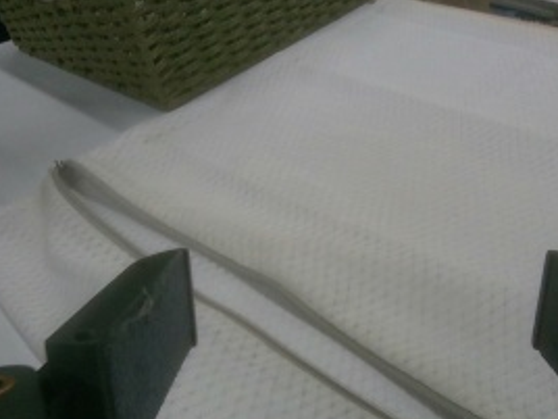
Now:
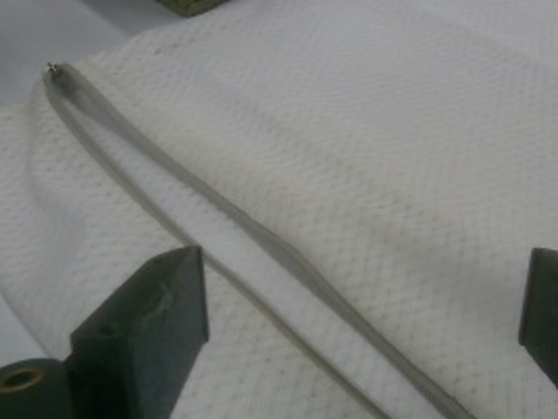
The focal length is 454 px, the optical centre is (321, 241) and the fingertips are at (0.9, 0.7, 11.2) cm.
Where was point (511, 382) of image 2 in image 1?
[490, 374]
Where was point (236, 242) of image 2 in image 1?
[228, 285]
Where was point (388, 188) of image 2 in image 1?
[349, 225]
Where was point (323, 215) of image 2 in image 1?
[297, 252]
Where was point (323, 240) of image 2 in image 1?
[299, 272]
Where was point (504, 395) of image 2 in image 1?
[487, 384]
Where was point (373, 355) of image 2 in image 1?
[351, 358]
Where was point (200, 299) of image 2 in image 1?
[187, 304]
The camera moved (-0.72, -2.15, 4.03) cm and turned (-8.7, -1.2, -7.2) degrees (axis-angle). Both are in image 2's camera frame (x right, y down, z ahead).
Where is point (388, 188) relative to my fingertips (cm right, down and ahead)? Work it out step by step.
In image 1: (349, 225)
Lens distortion: small
With the camera's turn undone = (349, 225) rotated by (8.7, 1.2, 7.2) degrees = (365, 160)
Shift in y = 160 − 188 = -28 px
Pixels from centre = 160 − 241 = -81 px
Depth = (focal length × move down − pixels from centre × move ahead) / shift = (454 × (-2.15) − (-81) × 4.03) / (-28) = (-976.1 − (-326.43)) / (-28) = -649.67 / (-28) = 23.2 cm
Right of the camera = (x − centre x) × depth / focal length = (388 − 321) × 23.2 / 454 = 3.4 cm
Down from the camera = (y − centre y) × depth / focal length = (188 − 241) × 23.2 / 454 = -2.7 cm
Offset = (right, down, depth) − fingertips = (3.4, -2.7, 23.2) − (0.9, 0.7, 11.2) = (2.5, -3.4, 12.0) cm
If I closed now, would that point be between the fingertips? no
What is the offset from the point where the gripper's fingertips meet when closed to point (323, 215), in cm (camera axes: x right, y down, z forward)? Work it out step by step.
In image 1: (297, 252)
Lens distortion: small
With the camera's turn undone = (297, 252) rotated by (8.7, 1.2, 7.2) degrees = (310, 180)
Shift in y = 180 − 215 = -35 px
Pixels from centre = 180 − 241 = -61 px
Depth = (focal length × move down − pixels from centre × move ahead) / shift = (454 × (-2.15) − (-61) × 4.03) / (-35) = (-976.1 − (-245.83)) / (-35) = -730.27 / (-35) = 20.9 cm
Right of the camera = (x − centre x) × depth / focal length = (323 − 321) × 20.9 / 454 = 0.1 cm
Down from the camera = (y − centre y) × depth / focal length = (215 − 241) × 20.9 / 454 = -1.2 cm
Offset = (right, down, depth) − fingertips = (0.1, -1.2, 20.9) − (0.9, 0.7, 11.2) = (-0.8, -1.9, 9.7) cm
If I closed now, would that point be between the fingertips? no
